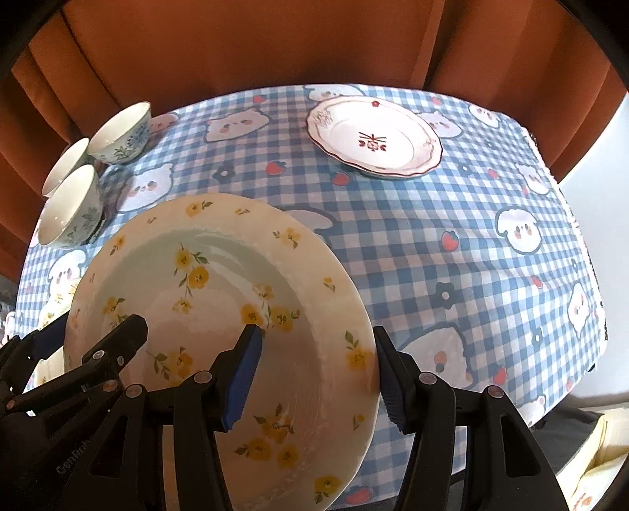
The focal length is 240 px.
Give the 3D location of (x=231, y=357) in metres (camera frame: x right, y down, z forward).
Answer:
(-0.031, 0.034, 0.086)

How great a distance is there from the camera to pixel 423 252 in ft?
0.75

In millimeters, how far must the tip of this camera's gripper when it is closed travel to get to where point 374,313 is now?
93

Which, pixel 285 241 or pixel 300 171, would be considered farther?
pixel 300 171

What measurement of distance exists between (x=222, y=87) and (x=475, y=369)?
1.818ft

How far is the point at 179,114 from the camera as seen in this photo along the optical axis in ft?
1.08

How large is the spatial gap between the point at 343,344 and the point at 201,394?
0.197ft

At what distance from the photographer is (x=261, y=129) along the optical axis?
298 millimetres

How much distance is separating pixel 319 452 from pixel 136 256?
0.15 m

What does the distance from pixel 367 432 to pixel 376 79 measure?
1.646 ft

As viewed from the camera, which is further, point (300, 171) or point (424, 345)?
point (300, 171)

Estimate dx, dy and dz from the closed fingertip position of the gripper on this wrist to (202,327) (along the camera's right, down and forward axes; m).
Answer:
(-0.066, -0.003, 0.000)

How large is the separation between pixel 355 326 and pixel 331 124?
28.2 cm

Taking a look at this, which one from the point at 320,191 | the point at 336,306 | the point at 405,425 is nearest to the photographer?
the point at 405,425

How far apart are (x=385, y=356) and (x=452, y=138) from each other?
39.4cm

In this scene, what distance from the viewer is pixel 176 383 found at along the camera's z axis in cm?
11.9

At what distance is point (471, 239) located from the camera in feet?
0.77

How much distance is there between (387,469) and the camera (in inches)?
5.96

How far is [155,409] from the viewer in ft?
0.19

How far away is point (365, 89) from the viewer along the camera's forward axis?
339mm

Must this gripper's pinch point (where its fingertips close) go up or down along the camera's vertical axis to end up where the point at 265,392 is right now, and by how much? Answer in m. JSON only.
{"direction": "down", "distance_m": 0.027}

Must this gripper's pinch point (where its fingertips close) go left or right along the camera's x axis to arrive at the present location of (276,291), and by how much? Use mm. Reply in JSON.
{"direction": "left", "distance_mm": 19}

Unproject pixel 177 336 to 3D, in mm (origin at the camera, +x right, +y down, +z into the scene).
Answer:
(-83, 41, 128)

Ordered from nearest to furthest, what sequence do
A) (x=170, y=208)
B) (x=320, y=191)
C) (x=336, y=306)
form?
1. (x=336, y=306)
2. (x=170, y=208)
3. (x=320, y=191)

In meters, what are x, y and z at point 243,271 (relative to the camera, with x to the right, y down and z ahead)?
(-0.037, 0.001, 0.127)

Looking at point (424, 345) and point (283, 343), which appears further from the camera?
point (424, 345)

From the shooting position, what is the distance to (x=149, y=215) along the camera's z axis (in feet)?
0.42
